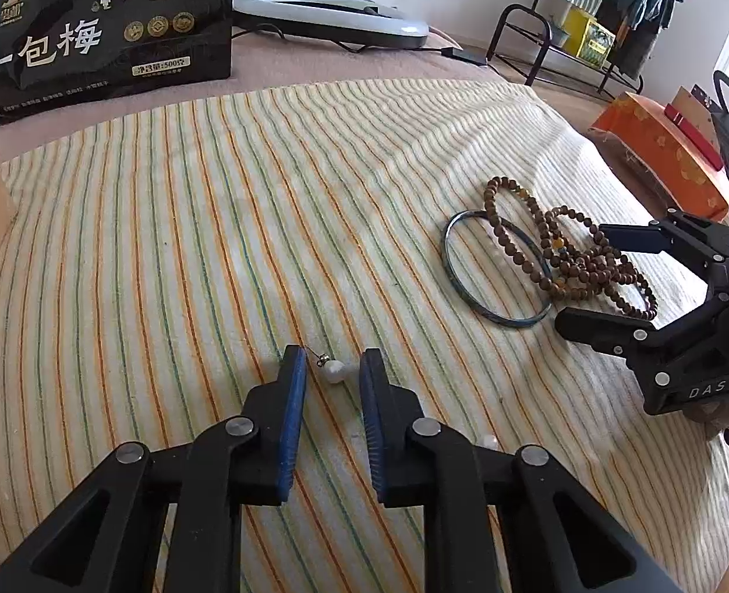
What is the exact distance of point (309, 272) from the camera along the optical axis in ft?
0.47

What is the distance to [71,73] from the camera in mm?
161

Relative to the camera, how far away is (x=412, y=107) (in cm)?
24.5

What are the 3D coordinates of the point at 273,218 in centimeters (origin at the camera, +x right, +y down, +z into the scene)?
(-4.1, -3.5, 15.4)

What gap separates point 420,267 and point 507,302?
0.151 ft

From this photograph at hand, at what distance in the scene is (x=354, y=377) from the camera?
125 millimetres

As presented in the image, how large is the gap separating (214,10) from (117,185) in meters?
0.16

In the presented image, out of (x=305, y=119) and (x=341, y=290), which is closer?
(x=341, y=290)

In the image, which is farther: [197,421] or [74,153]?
[74,153]

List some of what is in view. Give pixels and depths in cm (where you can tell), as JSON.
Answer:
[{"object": "small pearl earring", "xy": [332, 369], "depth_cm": 12.3}, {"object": "orange box", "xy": [672, 151]}, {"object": "beads", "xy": [573, 261], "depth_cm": 18.8}, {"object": "striped cloth", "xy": [212, 226], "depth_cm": 14.4}, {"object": "black snack bag", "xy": [108, 17], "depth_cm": 14.9}]

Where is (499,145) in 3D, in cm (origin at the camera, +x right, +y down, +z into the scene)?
(10.6, -11.2, 24.4)

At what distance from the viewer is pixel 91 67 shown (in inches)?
6.58

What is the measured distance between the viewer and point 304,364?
0.11 metres

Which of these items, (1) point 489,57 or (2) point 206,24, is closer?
(2) point 206,24

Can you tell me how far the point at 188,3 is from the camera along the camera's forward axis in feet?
0.56

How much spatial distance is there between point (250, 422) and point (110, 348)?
2.75 inches

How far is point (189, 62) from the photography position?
204mm

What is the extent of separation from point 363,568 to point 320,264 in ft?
0.39
